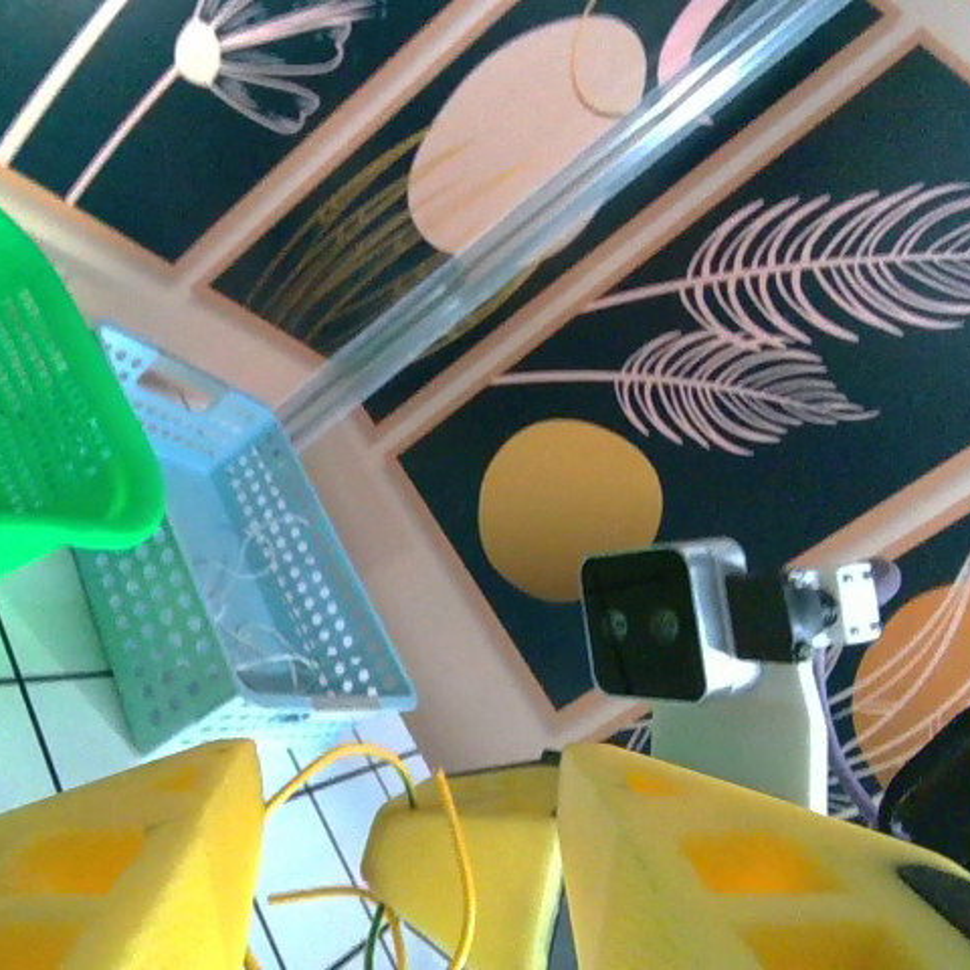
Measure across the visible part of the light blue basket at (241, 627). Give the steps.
Actual size ≈ 29.5 cm
Edge pixels: (129, 338), (283, 739)
Apparent size = sqrt((283 - 129)^2 + (739 - 338)^2) = 430 px
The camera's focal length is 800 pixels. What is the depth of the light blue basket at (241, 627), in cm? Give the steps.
Depth = focal length * actual size / apparent size = 800 * 29.5 / 430 = 54.9 cm
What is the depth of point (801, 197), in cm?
72.2
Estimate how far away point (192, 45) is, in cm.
49.6
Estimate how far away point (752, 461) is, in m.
0.709
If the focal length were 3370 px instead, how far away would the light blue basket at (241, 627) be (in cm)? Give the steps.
Depth = focal length * actual size / apparent size = 3370 * 29.5 / 430 = 231.2 cm
